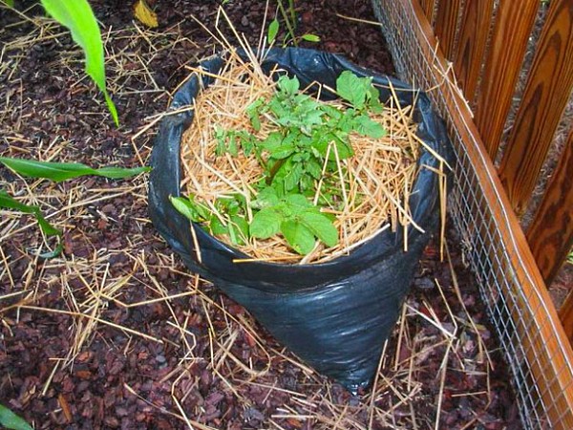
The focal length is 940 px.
i need the depth for the green leaf at (353, 88)
Options: 2.42 m | 1.41 m
Answer: 1.41 m
What distance separates point (520, 197) from the camera?
Options: 1.37 m | 0.66 m
Answer: 1.37 m
Which is closer to the camera if you compare the broad green leaf at (321, 226) and point (74, 352)?
Options: point (74, 352) | the broad green leaf at (321, 226)
Answer: the broad green leaf at (321, 226)
Determine whether the black plastic bag is positioned at a distance of less than 0.57 m from the camera.
Options: Yes | No
Answer: No
